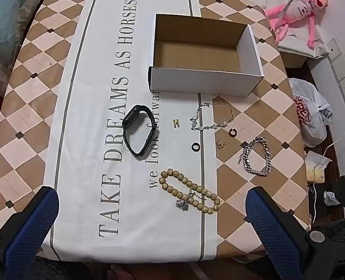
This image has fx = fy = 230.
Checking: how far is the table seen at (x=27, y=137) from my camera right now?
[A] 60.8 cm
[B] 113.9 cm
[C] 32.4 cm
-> C
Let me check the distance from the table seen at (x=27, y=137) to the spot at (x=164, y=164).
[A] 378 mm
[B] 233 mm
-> B
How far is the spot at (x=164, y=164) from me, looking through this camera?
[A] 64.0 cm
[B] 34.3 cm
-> B
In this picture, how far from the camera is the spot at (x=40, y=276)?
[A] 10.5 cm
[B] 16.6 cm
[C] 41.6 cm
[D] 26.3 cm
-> D
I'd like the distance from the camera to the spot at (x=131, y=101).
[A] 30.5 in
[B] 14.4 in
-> B
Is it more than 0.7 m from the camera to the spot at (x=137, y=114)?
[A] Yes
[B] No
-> B
